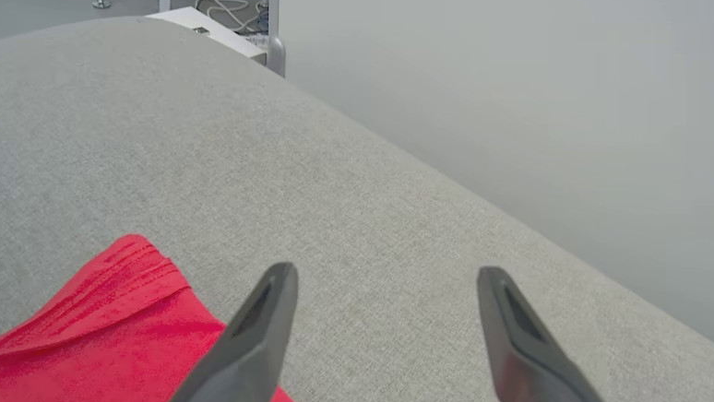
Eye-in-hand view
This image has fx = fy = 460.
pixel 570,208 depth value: 59.4 cm.
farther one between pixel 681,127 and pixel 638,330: Pixel 681,127.
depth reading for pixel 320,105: 52.4 cm.
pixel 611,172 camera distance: 53.8 cm.
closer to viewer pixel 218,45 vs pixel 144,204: Pixel 144,204.
